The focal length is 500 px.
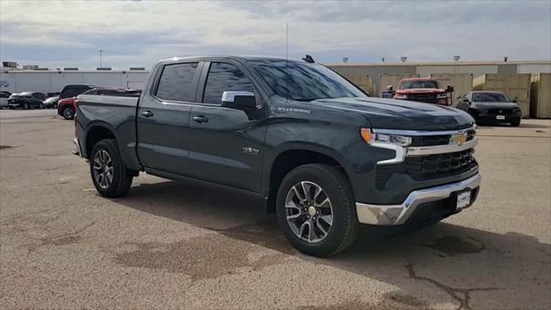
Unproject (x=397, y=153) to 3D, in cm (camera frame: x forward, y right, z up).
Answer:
(415, 101, 1)

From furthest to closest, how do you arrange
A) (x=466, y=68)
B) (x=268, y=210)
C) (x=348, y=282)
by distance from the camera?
(x=466, y=68)
(x=268, y=210)
(x=348, y=282)

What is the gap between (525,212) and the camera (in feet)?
20.8

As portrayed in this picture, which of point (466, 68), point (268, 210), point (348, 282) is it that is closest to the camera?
point (348, 282)

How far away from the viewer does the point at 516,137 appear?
16.1 m

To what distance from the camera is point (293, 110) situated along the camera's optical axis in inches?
187

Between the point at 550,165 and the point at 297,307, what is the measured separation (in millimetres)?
8421

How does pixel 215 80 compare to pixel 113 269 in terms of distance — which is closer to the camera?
pixel 113 269

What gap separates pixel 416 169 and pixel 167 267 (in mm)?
2323

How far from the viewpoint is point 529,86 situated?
27109 millimetres

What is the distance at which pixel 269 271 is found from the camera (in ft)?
14.3

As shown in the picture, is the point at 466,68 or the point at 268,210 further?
the point at 466,68

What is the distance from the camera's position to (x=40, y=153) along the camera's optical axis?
12352 millimetres

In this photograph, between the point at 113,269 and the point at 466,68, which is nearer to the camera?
the point at 113,269

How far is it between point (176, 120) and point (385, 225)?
285cm

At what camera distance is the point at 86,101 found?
734cm

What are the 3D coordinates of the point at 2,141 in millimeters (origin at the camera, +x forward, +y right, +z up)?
(15375, -8370, 409)

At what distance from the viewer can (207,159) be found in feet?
18.3

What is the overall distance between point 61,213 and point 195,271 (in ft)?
9.28

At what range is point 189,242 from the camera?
5137 mm

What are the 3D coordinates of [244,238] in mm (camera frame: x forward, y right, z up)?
(5266, -330, -880)

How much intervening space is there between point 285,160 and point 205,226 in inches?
55.0

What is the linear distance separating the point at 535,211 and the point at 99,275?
525cm
